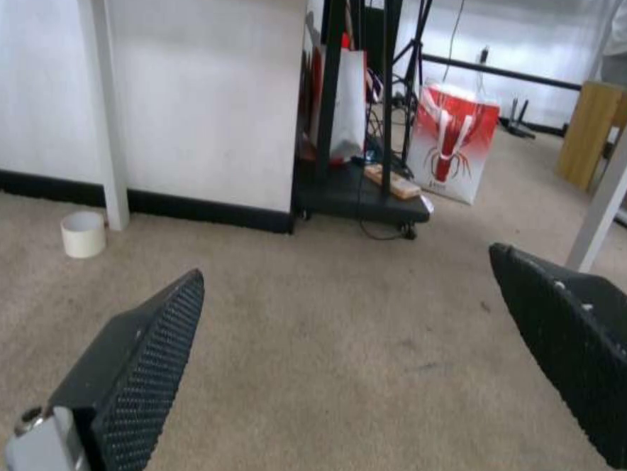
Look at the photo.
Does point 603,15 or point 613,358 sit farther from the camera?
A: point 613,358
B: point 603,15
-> B
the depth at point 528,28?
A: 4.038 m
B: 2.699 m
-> B
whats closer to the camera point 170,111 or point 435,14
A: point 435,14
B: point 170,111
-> B
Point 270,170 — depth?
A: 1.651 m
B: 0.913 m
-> B
